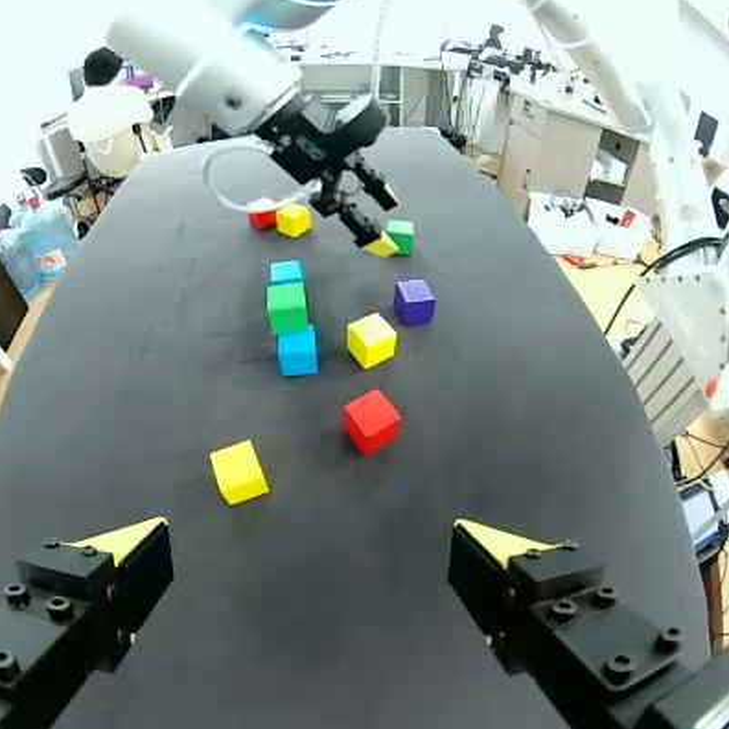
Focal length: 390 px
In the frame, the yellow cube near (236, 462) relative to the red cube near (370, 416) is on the left.
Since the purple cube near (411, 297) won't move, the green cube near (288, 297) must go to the right in the image to meet it.
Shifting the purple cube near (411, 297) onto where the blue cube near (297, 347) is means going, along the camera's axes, 0.10 m left, 0.05 m down and 0.03 m back.
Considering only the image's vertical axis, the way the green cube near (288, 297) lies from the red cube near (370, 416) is up.
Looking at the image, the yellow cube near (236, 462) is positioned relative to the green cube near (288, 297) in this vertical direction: down.
